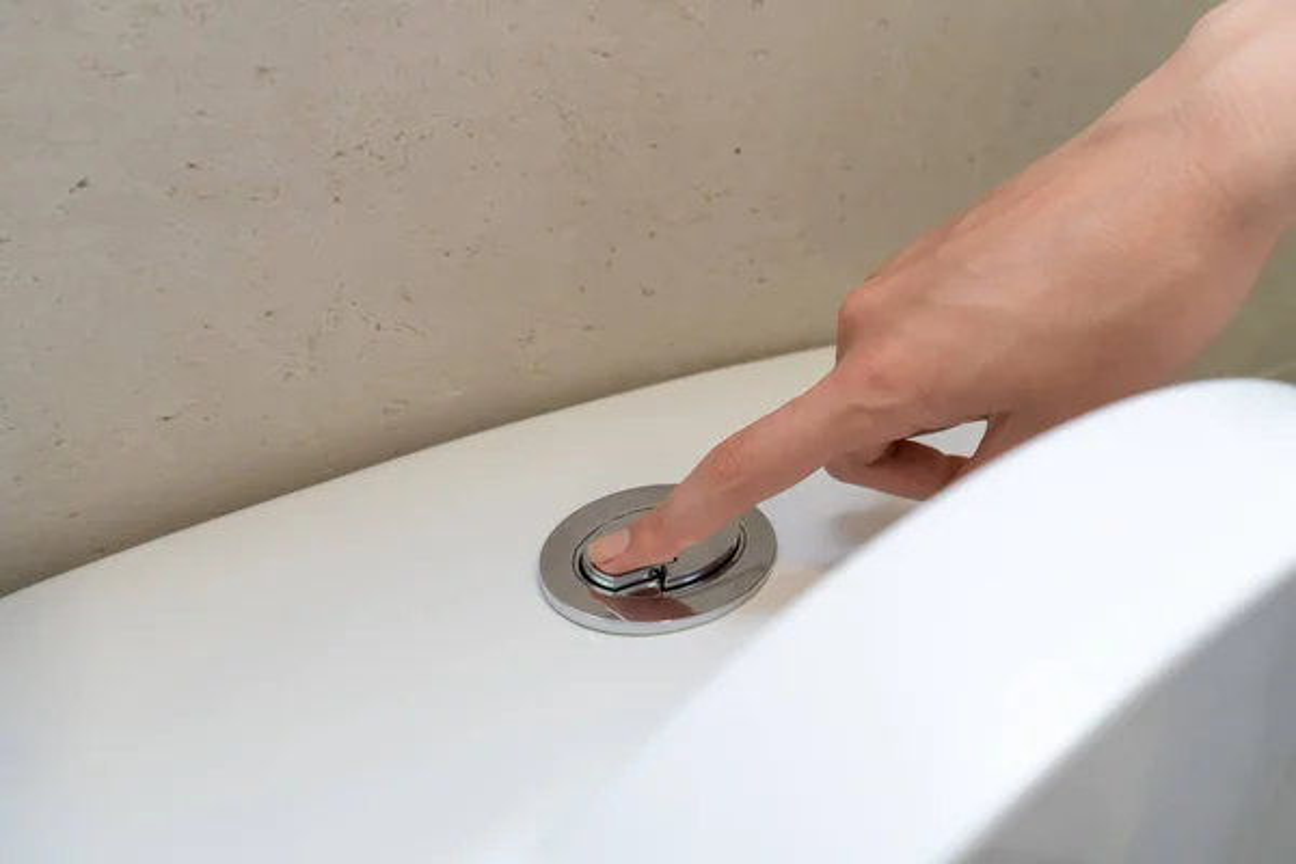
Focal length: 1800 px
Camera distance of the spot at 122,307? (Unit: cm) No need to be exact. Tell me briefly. Approximately 55 centimetres.
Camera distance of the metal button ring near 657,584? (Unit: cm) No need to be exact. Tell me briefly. Approximately 54 centimetres.
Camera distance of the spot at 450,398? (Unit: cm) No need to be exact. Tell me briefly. Approximately 62 centimetres.
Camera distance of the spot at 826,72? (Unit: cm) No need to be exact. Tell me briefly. Approximately 63 centimetres.
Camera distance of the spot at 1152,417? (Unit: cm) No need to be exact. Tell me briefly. Approximately 40 centimetres.
